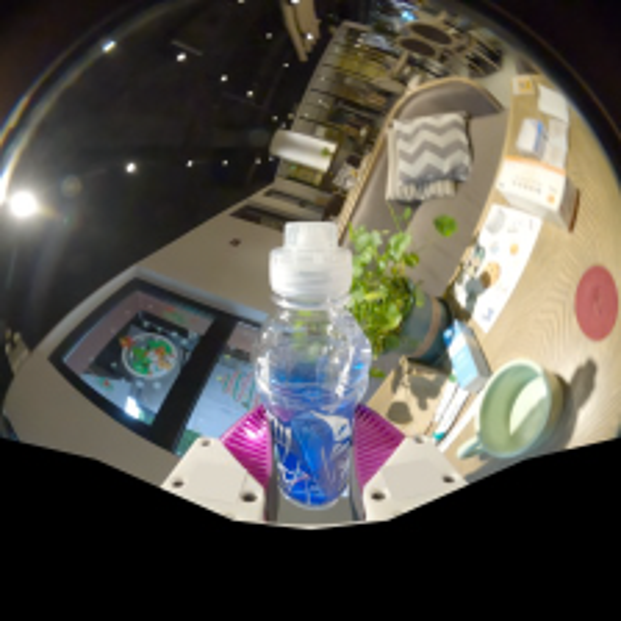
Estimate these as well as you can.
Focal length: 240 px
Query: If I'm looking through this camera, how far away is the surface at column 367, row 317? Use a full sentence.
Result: In camera coordinates, the surface at column 367, row 317 has a depth of 0.36 metres.
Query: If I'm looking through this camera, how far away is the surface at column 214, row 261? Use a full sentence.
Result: In camera coordinates, the surface at column 214, row 261 has a depth of 2.21 metres.
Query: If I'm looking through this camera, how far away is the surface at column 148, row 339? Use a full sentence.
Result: In camera coordinates, the surface at column 148, row 339 has a depth of 1.34 metres.
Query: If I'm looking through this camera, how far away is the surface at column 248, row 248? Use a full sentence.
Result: In camera coordinates, the surface at column 248, row 248 has a depth of 2.70 metres.
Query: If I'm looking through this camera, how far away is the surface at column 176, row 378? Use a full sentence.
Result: In camera coordinates, the surface at column 176, row 378 has a depth of 1.22 metres.
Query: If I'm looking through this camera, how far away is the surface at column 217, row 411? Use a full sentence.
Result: In camera coordinates, the surface at column 217, row 411 has a depth of 1.17 metres.
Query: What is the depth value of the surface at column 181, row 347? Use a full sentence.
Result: In this image, the depth of the surface at column 181, row 347 is roughly 1.41 metres.
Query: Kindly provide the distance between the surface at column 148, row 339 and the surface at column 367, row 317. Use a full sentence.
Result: The straight-line distance between the surface at column 148, row 339 and the surface at column 367, row 317 is 1.54 metres.
